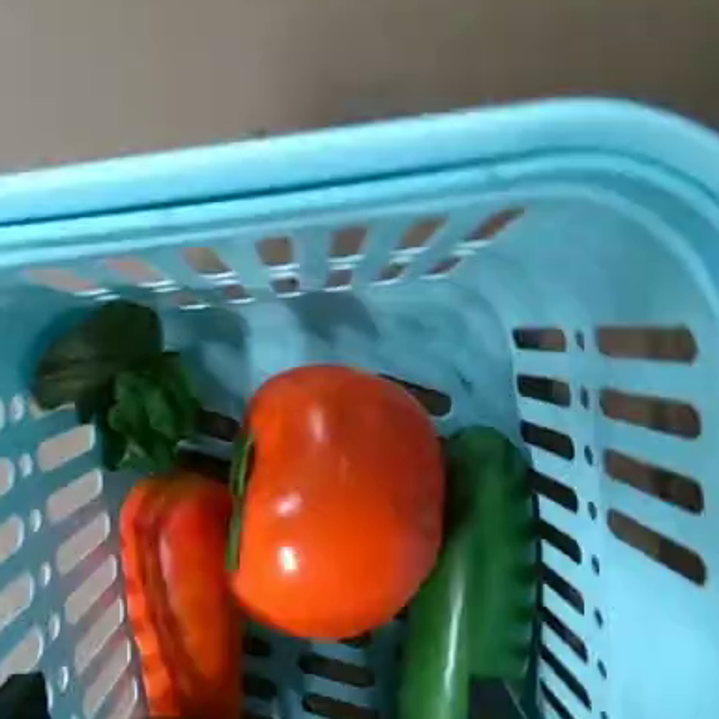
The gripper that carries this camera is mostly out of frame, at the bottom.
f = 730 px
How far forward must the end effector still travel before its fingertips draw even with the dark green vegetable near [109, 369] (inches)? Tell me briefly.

Roughly 3.6 inches ahead of the tips.

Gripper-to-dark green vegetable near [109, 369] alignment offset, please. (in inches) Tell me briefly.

It needs 2.2 inches to the left and 2.5 inches up.

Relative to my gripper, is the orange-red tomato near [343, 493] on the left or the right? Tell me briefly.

My answer: right.

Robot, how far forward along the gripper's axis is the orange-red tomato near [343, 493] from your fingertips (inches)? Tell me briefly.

Around 2.2 inches forward.

